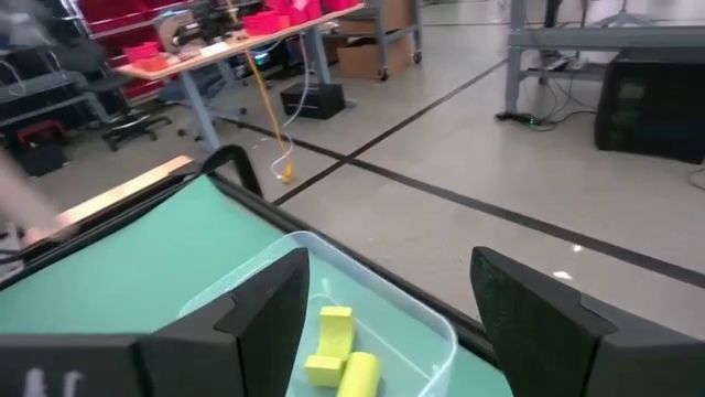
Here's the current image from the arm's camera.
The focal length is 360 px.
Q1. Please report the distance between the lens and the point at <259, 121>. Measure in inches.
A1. Maybe 121.9 inches.

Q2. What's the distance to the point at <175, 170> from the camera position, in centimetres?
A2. Around 66.0 centimetres.

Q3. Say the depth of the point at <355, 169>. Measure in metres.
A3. About 2.198 metres.

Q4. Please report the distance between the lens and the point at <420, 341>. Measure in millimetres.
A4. Maybe 312 millimetres.

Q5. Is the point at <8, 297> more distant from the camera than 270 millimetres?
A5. Yes.

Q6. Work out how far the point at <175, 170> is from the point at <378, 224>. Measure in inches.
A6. Straight line: 47.0 inches.

